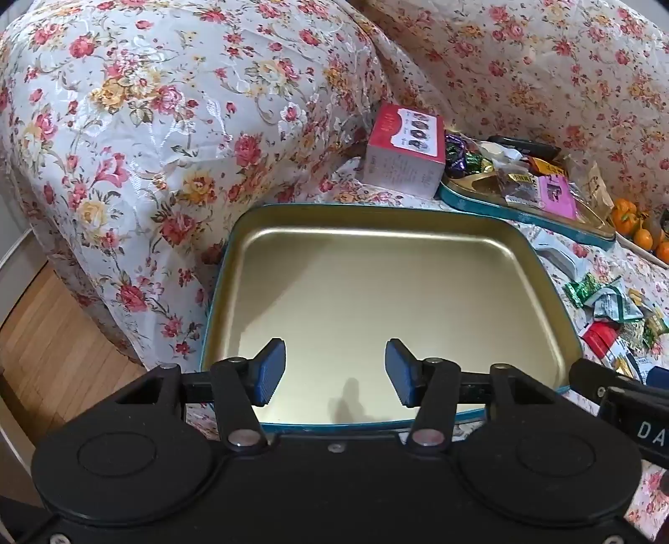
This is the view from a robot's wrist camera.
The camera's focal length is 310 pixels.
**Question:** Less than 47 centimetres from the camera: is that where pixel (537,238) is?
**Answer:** yes

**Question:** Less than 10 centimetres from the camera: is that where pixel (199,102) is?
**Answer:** no

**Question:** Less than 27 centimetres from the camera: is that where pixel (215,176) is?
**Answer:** yes

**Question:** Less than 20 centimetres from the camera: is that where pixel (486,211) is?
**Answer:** no

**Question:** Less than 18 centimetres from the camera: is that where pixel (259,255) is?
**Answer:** no

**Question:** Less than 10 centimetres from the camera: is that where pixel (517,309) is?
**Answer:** no

